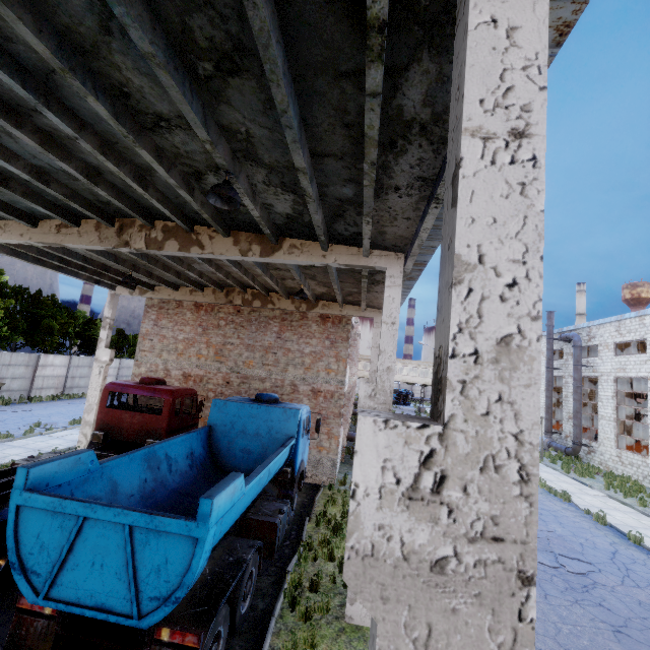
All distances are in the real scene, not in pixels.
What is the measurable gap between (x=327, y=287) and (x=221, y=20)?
9.76 m

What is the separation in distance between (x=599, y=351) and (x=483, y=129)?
3216 centimetres

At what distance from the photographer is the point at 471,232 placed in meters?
1.51

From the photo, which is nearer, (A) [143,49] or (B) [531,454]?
(B) [531,454]

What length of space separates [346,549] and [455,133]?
2089 millimetres

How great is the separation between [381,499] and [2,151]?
8.53 m

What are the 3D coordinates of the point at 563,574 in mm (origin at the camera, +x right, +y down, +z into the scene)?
(6876, 7198, 9383)

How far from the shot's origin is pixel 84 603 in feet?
13.6

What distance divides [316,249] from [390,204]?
2.58 metres

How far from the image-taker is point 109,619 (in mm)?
4047

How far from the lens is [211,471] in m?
9.15

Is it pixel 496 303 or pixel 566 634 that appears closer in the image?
pixel 496 303

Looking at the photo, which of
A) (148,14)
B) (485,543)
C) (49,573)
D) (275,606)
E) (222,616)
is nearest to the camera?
(485,543)

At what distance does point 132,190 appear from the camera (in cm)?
718

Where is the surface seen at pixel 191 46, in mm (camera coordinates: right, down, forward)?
(-1397, -2917, 3400)

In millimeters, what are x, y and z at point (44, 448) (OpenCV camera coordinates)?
(-13062, 5740, 15117)

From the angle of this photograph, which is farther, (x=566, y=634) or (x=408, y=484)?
(x=566, y=634)

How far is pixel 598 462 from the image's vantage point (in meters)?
24.8

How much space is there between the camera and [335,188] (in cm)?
557

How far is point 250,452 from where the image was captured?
966 cm

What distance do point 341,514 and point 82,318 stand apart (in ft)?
130

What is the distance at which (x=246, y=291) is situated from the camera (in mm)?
15367

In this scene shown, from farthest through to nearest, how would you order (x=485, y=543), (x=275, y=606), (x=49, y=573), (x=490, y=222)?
(x=275, y=606), (x=49, y=573), (x=490, y=222), (x=485, y=543)
